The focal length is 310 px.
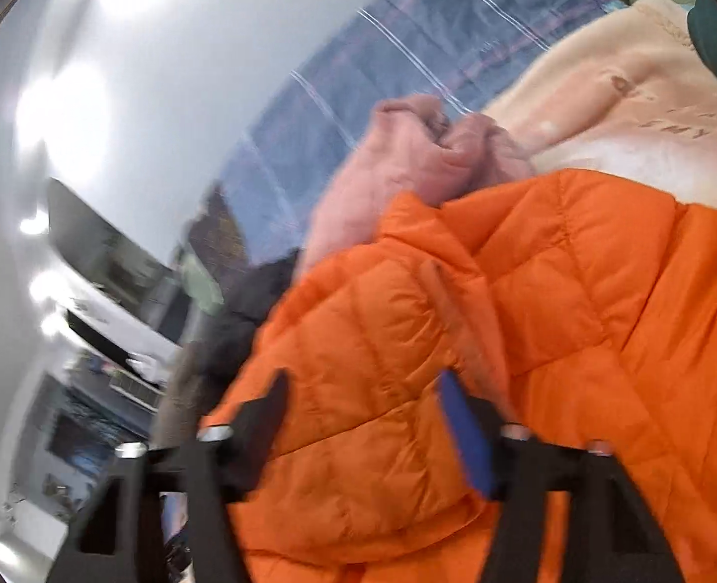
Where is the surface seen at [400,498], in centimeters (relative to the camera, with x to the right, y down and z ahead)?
(1.8, 9.3, 11.3)

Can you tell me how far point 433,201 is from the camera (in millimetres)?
194

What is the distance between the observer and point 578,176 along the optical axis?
12.4 centimetres

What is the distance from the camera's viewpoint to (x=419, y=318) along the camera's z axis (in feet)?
0.45

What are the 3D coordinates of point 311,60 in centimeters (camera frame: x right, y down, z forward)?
(-15.9, -74.9, 77.3)

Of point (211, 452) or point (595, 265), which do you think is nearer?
point (211, 452)

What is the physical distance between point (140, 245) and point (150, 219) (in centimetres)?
29.9

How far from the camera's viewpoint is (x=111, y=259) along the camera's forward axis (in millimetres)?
2729

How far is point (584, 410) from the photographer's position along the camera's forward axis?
93 mm

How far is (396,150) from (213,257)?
4.116 feet

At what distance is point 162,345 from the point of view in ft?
8.36

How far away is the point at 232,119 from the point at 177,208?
23.87 inches

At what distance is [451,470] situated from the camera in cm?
11.1

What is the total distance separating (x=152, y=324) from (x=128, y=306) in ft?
1.20

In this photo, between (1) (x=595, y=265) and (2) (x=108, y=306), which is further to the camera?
(2) (x=108, y=306)

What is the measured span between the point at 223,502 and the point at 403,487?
0.09m

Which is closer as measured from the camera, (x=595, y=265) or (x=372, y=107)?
(x=595, y=265)

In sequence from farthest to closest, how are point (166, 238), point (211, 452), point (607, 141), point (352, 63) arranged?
point (166, 238), point (352, 63), point (607, 141), point (211, 452)

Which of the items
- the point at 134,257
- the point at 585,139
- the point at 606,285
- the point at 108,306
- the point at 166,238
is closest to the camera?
the point at 606,285

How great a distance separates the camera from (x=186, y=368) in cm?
51.0

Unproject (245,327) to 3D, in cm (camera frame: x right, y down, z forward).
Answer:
(-14.3, 4.4, 36.7)

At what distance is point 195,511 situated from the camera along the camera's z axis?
0.152 ft

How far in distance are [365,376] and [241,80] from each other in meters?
1.20
